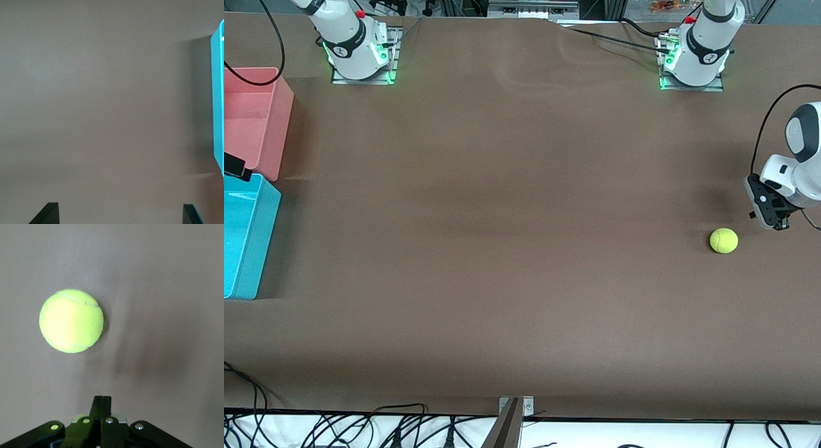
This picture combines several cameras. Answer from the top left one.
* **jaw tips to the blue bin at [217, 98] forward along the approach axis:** 30.1 cm.
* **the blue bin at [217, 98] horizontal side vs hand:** Right.
